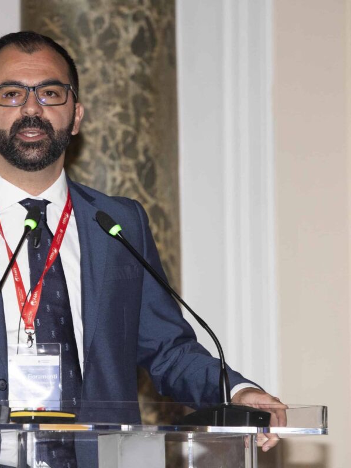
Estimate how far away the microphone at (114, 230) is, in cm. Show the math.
Opposite edges: (98, 210), (245, 425)
Real size across the view ~ 34.8 cm
Size in the image = sqrt((245 - 98)**2 + (425 - 210)**2) = 260 px
Focal length ~ 3120 px
Distance from the camera = focal length * real size / size in the image = 3120 * 34.8 / 260 = 417.6 cm
